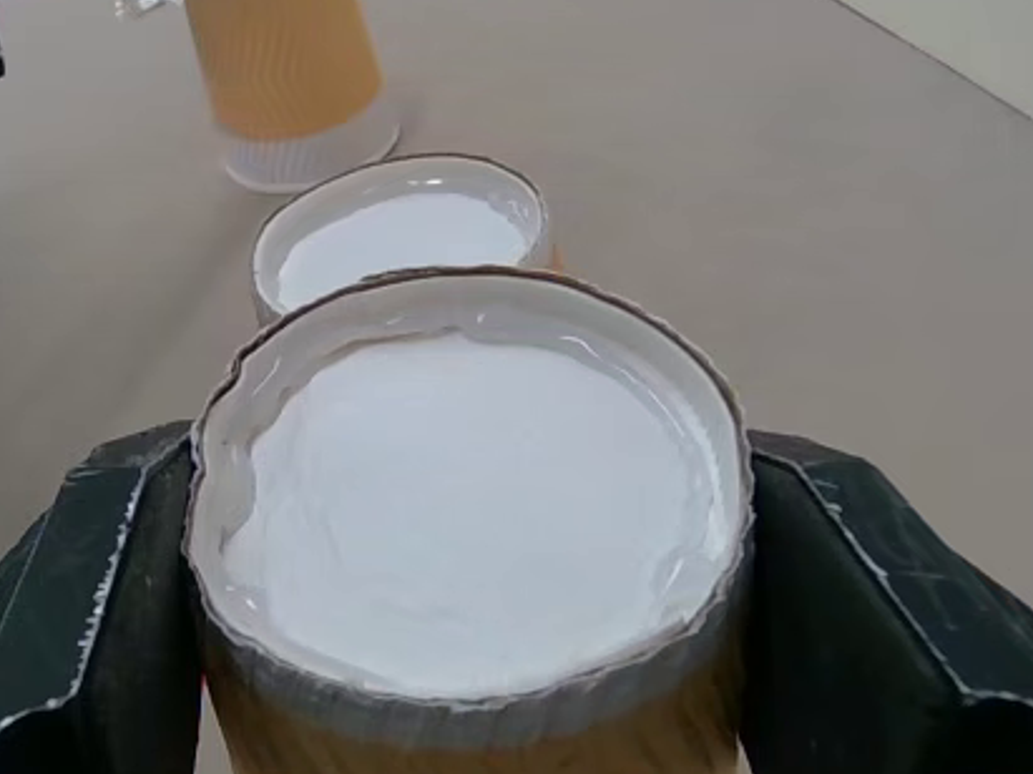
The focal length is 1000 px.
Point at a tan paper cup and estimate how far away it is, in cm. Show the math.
Location: (468, 528)
Edges: (191, 565), (744, 581)
Apparent size = √((744 − 191)² + (581 − 565)²) = 553 px
Real size ≈ 4.5 cm
Depth = focal length × real size ÷ apparent size = 1000 × 4.5 ÷ 553 = 8.1 cm
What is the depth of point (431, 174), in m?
0.202
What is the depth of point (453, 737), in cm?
7.1
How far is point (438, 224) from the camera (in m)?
0.188
